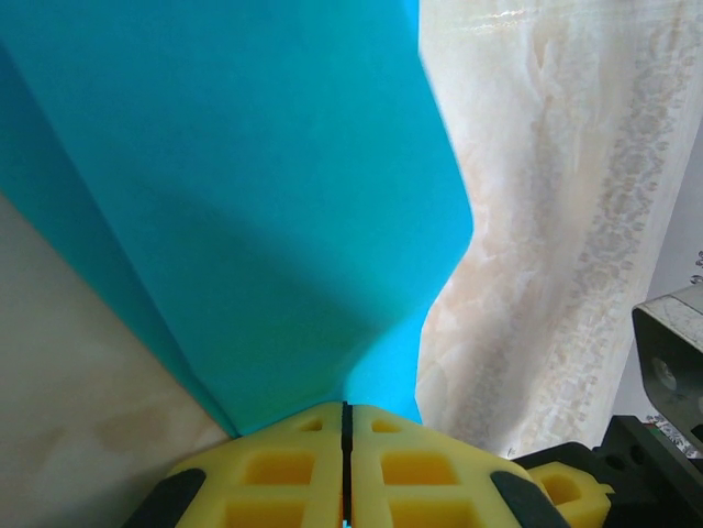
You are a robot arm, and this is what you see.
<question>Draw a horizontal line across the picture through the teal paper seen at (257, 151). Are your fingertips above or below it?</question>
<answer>below</answer>
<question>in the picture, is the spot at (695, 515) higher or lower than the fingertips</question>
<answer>lower</answer>
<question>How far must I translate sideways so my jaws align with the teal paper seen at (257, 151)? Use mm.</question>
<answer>13 millimeters left</answer>
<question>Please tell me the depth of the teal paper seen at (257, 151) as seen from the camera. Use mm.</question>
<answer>61 millimeters</answer>
